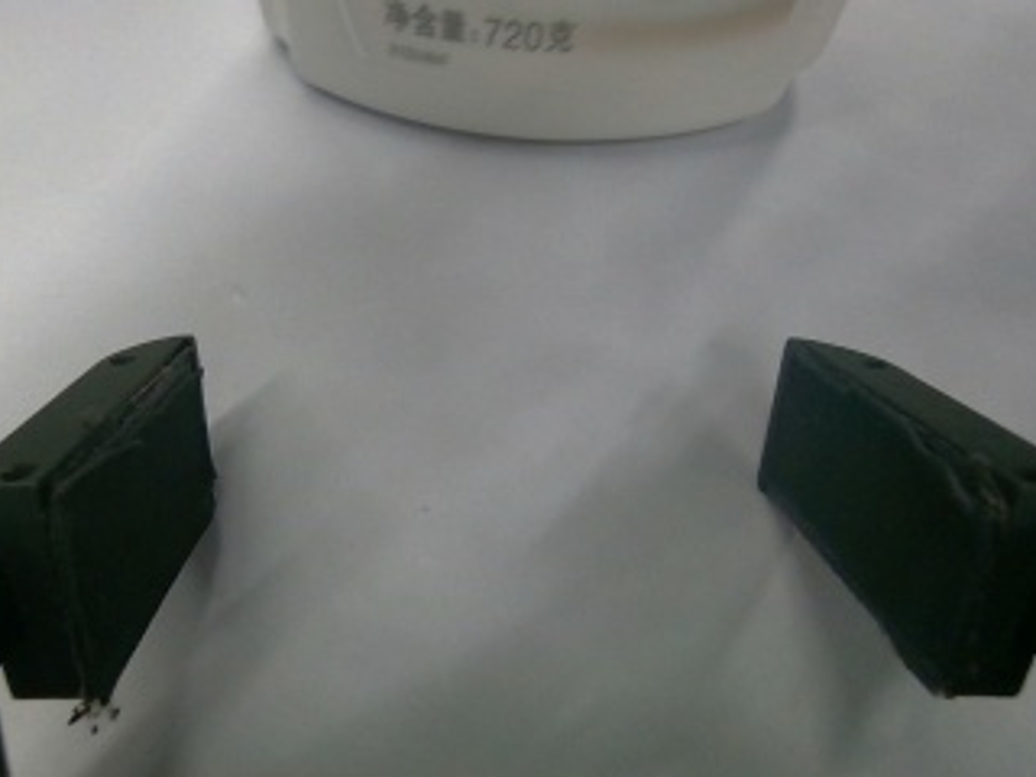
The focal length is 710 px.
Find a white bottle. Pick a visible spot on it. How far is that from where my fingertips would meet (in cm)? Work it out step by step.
Where the fingertips would meet: at (506, 401), depth ≈ 11.2 cm
White bottle: at (516, 69), depth ≈ 11.8 cm
Forward = object depth - fingertip depth = 11.8 - 11.2 = 0.6 cm
Right of the fingertips ≈ 0.2 cm
Down from the fingertips ≈ -5.6 cm
Total distance = sqrt(forward^2 + right^2 + down^2) = sqrt(0.6^2 + 0.2^2 + (-5.6)^2) = 5.6 cm
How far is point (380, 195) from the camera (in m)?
0.124
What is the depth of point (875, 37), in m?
0.143
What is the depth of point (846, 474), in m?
0.077
